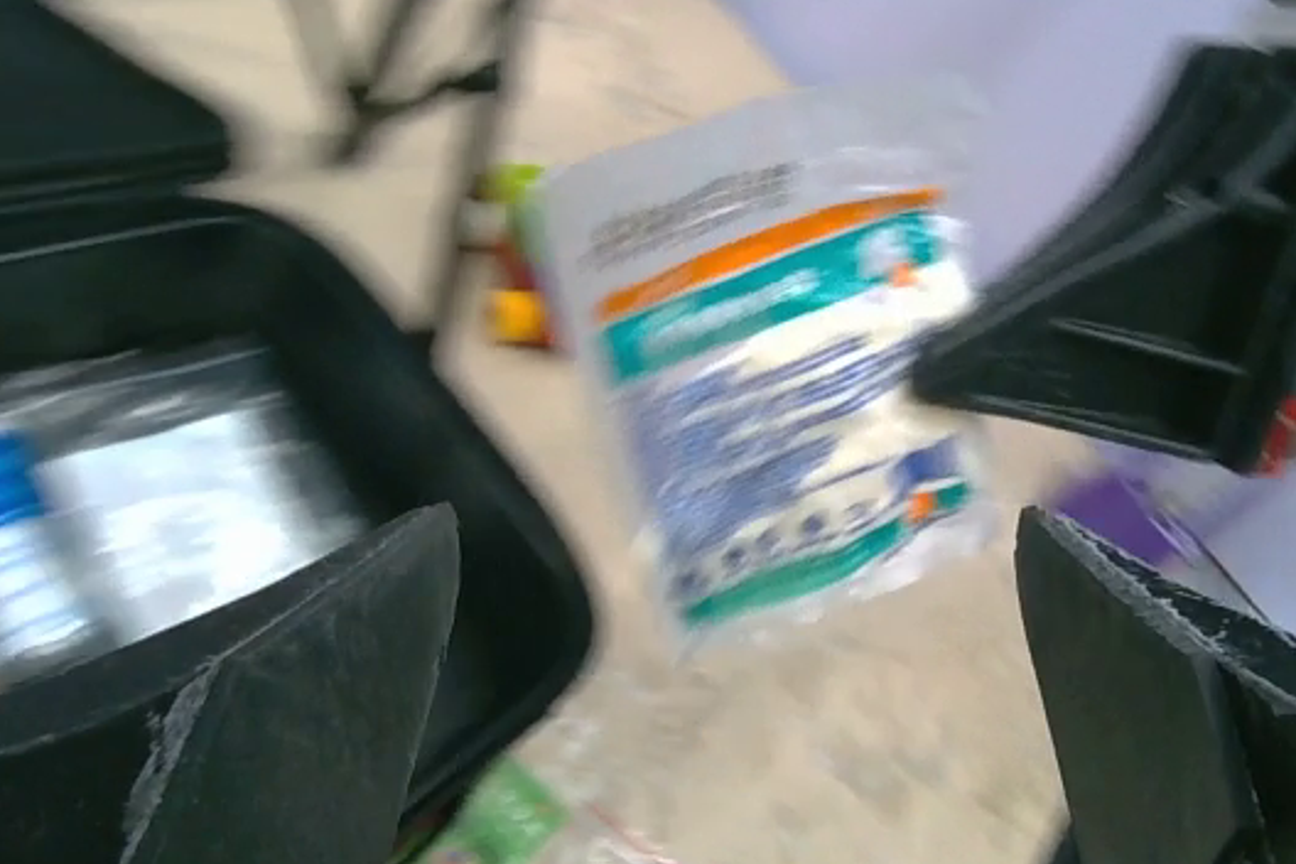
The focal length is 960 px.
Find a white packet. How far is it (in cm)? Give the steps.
Position in the image: (757, 261)
Edges: (746, 106), (838, 598)
Size in pixels = sqrt((838 - 746)^2 + (598 - 106)^2) = 501 px
True size: about 11.2 cm
Depth = focal length * true size / size in pixels = 960 * 11.2 / 501 = 21.5 cm
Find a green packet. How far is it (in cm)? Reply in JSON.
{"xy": [511, 813], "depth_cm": 35.6}
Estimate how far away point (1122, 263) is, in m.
0.226
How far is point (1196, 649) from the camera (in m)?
0.089
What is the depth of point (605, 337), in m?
0.203
